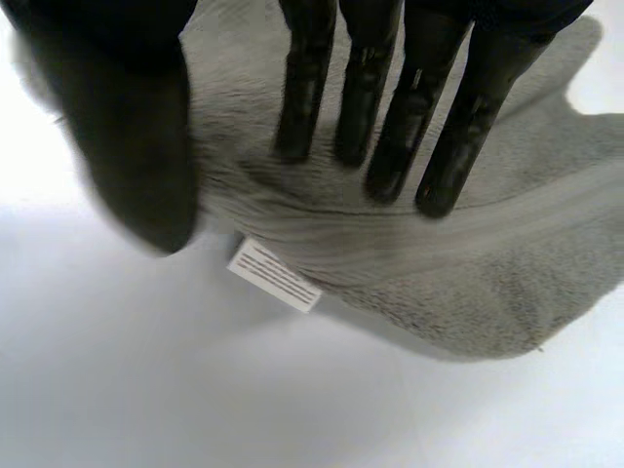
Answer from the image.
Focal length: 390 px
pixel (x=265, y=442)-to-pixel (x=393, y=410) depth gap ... 2.7 cm.
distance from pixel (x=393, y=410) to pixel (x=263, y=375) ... 7.2 cm.
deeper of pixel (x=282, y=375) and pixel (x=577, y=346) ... Pixel (x=577, y=346).
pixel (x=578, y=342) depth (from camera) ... 25.2 cm.
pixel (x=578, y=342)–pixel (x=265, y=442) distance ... 21.6 cm.
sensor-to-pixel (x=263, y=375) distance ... 17.4 cm.
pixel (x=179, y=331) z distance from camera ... 16.6 cm.
